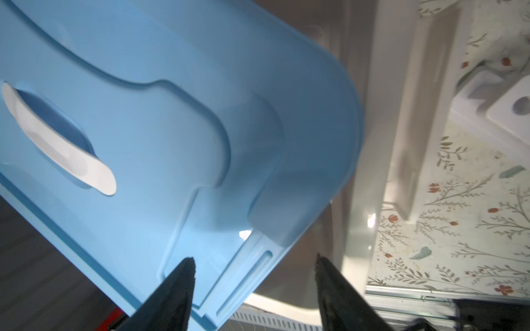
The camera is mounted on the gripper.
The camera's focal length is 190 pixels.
Question: Could you tell me the side and height adjustment to line the gripper up with the lid seen at (214, 108) in centimetres? Roughly is fine. Positive means left and down.
Answer: [+2, -7]

Question: How far is the lid seen at (214, 108) in front of your fingers, counting only the gripper's forward direction in centimetres? Roughly is fine.
Answer: 2

